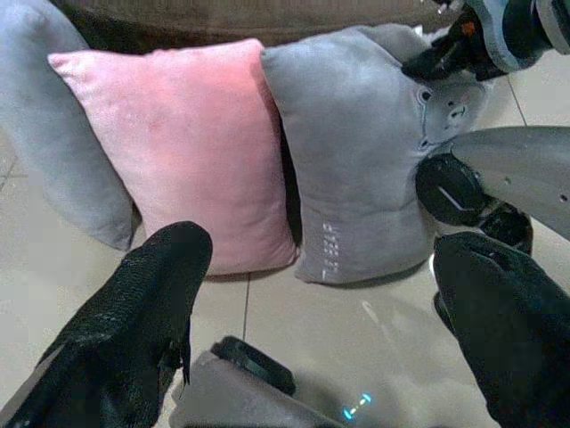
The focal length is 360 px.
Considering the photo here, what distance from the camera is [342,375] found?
0.579 m

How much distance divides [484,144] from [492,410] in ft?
1.123

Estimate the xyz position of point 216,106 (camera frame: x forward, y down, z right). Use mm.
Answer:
(409, -122, -82)

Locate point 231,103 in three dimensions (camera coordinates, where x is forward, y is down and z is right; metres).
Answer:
(0.408, -0.125, -0.066)

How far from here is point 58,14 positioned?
17.65 inches

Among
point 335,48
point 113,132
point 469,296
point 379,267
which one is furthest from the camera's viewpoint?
point 379,267

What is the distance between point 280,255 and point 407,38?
38.4 cm

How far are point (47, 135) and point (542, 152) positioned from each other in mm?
590

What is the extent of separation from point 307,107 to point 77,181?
0.394m

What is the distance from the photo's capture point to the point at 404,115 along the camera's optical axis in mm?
388

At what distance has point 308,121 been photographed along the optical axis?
0.403m

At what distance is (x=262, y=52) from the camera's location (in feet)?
1.248

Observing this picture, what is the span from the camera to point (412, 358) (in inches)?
23.05

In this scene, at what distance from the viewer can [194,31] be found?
0.426m

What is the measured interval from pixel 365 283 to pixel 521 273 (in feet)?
1.928

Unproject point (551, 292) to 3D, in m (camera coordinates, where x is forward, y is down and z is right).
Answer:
(0.068, 0.015, 0.050)

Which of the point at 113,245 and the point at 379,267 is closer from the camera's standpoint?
the point at 379,267

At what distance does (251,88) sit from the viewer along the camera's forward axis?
404mm

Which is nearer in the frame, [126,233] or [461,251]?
[461,251]

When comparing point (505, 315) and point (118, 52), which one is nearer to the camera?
point (505, 315)

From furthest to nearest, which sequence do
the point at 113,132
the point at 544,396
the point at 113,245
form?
the point at 113,245
the point at 113,132
the point at 544,396

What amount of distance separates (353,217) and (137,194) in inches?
11.93

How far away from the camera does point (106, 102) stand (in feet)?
1.400
